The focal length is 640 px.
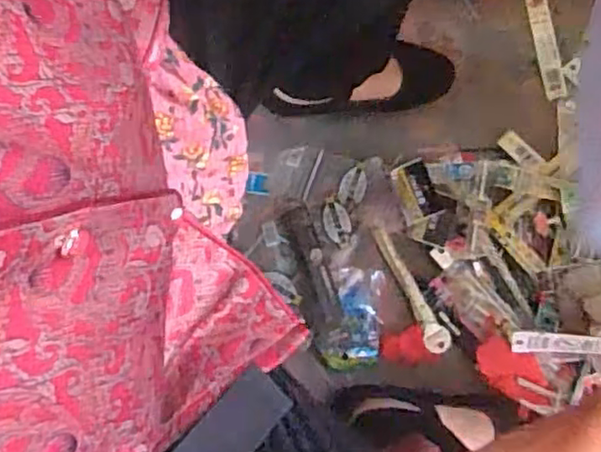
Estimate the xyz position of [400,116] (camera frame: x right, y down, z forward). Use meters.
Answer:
(0.121, -0.132, 0.751)

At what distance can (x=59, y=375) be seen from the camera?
23.1 centimetres

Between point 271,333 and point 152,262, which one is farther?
point 271,333

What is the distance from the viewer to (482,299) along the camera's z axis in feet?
2.369

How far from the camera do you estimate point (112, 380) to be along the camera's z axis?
255 mm

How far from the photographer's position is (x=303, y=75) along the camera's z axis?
26.66 inches

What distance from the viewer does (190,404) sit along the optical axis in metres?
0.365

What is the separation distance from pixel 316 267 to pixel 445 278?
0.145 m

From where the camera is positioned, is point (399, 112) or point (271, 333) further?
point (399, 112)

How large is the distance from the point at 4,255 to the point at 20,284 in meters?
0.027

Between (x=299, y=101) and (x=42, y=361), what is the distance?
1.692 feet

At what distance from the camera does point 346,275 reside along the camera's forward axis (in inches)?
29.15

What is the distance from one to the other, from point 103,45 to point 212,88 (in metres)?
0.134

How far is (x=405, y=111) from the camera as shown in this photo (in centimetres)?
74.9

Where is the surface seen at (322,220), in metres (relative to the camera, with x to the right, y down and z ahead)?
(0.028, -0.009, 0.747)

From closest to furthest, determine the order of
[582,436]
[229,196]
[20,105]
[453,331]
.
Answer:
[20,105], [582,436], [229,196], [453,331]

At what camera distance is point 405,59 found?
2.430 ft

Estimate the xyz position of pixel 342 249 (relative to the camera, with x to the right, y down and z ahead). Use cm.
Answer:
(4.9, 2.3, 73.7)

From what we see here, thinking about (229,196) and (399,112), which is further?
(399,112)

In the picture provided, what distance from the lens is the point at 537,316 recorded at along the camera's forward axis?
70.4cm

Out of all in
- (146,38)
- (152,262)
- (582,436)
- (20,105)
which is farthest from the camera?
(146,38)

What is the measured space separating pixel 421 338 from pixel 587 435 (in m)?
0.484
